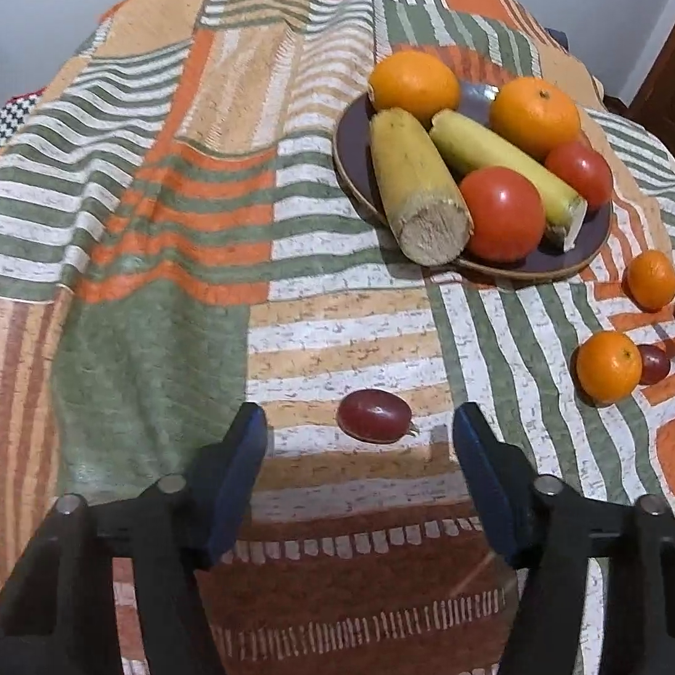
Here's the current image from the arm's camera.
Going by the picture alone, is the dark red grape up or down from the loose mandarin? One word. down
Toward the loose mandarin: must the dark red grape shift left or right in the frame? right
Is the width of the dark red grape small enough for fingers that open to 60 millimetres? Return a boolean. true
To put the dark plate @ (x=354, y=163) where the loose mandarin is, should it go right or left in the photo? right
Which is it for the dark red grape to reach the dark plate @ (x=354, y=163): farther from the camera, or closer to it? farther
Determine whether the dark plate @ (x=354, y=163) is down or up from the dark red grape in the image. up
